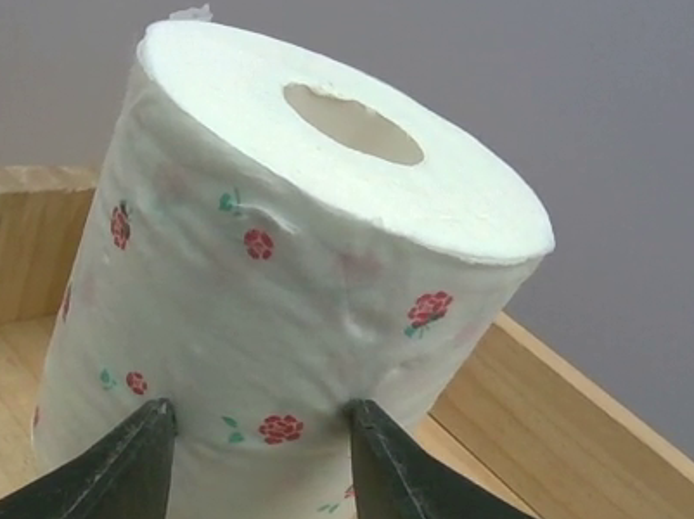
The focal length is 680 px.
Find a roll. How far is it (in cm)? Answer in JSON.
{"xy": [303, 246], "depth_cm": 12.3}
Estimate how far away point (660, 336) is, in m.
0.343
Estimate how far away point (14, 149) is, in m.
0.536
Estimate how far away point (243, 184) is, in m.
0.121
